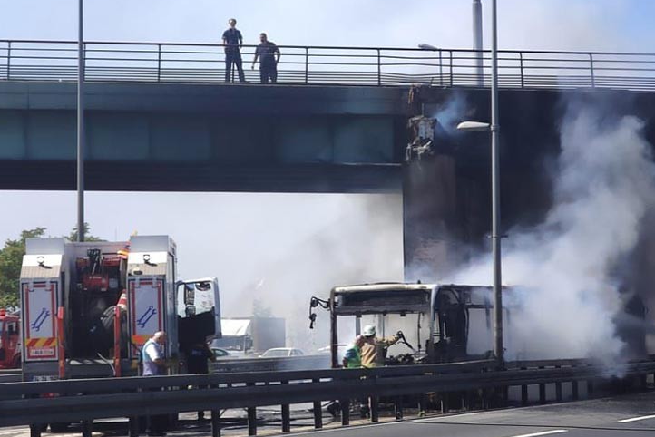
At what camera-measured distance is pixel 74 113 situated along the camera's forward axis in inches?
1336

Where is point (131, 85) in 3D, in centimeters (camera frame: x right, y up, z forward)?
(-533, 362, 3409)

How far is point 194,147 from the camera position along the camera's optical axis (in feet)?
114

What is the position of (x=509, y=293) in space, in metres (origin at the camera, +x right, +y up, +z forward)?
(4.04, -1.66, 28.14)

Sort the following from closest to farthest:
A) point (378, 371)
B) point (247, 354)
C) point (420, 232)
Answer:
point (378, 371)
point (420, 232)
point (247, 354)

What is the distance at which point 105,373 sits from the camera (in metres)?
22.7

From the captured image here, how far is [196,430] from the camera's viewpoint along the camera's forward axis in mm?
21413

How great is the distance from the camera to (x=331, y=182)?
4262 centimetres

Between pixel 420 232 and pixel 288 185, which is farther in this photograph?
pixel 288 185

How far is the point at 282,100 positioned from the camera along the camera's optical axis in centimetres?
3486

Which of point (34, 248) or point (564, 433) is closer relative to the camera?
point (564, 433)

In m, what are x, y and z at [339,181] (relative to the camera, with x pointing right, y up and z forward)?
(0.41, 1.24, 42.34)

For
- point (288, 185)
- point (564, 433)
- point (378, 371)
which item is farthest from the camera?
point (288, 185)

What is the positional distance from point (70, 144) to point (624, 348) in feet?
50.9

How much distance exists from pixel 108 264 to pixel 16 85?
11.3 m

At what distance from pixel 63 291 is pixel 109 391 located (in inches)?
257

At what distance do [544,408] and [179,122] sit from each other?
607 inches

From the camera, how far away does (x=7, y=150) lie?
112ft

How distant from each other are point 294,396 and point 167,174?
19.4 meters

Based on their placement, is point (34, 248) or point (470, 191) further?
point (470, 191)

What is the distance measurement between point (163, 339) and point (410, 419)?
4.37 metres

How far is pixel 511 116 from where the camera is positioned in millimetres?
36490

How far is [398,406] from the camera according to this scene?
2146 cm
